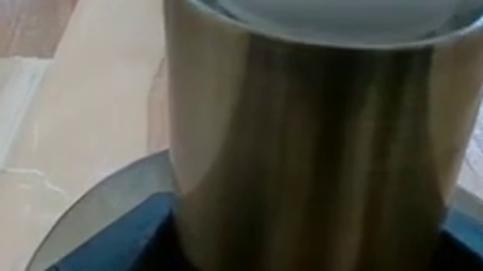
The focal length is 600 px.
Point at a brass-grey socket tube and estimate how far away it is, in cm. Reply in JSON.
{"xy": [320, 129], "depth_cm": 6.4}
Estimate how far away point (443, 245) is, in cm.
8.6
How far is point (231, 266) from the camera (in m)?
0.081
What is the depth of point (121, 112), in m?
0.183
